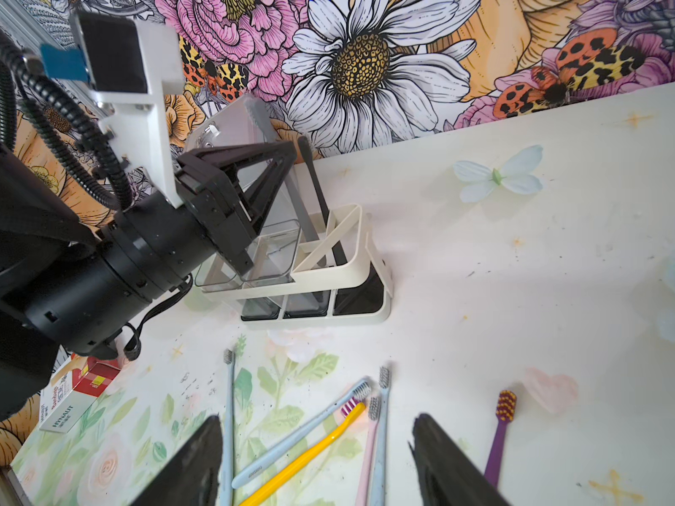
Operator: Tell me the distance from the viewpoint to the surface at 451,133.
Robot: ~48.7 cm.
Operator: Need depth of the surface at 606,15 from the camera.
Robot: ~36.2 cm.
Operator: What is the distance between the purple toothbrush @ 497,442 and the yellow toothbrush @ 305,456, measured point to point?
Robot: ~18.1 cm.
Operator: How much distance separates the camera from the purple toothbrush @ 497,442?
Robot: ~24.3 cm.
Operator: Along the viewing direction, how far away is the yellow toothbrush @ 305,456?
Robot: ~28.8 cm.
Operator: From the surface at 324,337, how far is the surface at 244,80?
Robot: ~47.2 cm.
Operator: Which one is farther, camera-wise: the surface at 244,80 or the surface at 324,337?
Robot: The surface at 244,80.
Operator: How far from the camera would you say the surface at 575,228 is?
Robot: ~32.2 cm.
